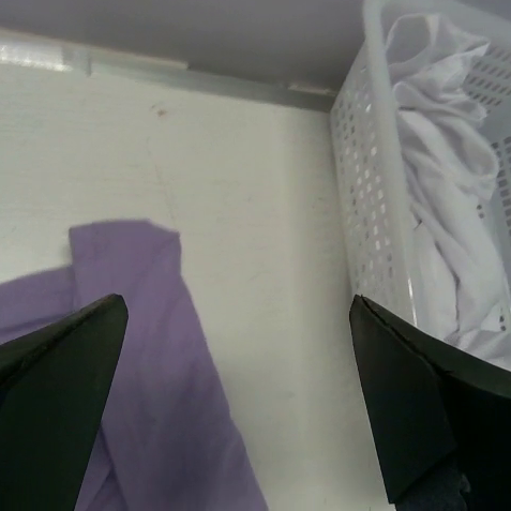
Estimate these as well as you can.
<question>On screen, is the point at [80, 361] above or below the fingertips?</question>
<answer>below</answer>
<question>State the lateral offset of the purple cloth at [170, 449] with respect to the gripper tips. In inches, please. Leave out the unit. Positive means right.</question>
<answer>-1.8</answer>
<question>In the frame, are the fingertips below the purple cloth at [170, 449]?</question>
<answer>no</answer>
